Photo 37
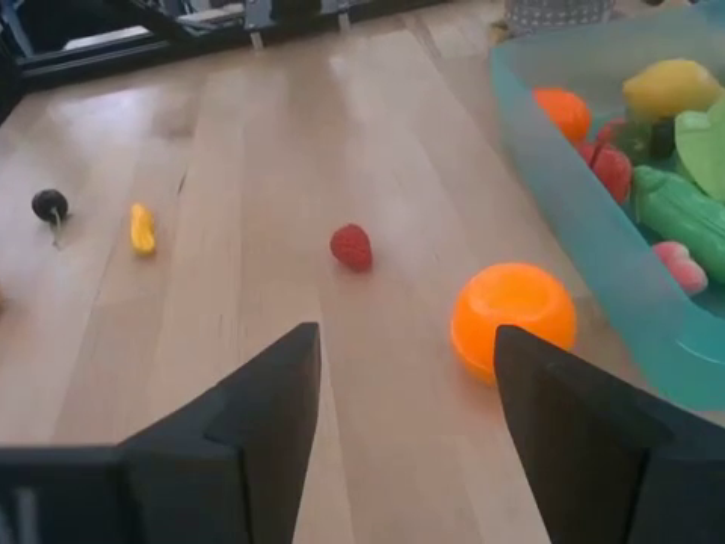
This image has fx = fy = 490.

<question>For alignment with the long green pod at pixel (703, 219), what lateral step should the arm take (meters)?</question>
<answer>0.157 metres right.</answer>
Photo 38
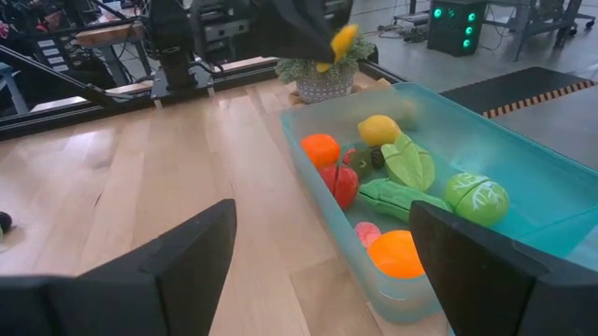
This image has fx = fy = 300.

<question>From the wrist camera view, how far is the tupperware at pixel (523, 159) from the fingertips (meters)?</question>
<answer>0.261 metres.</answer>
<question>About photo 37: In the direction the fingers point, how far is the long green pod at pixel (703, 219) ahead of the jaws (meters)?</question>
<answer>0.139 metres.</answer>
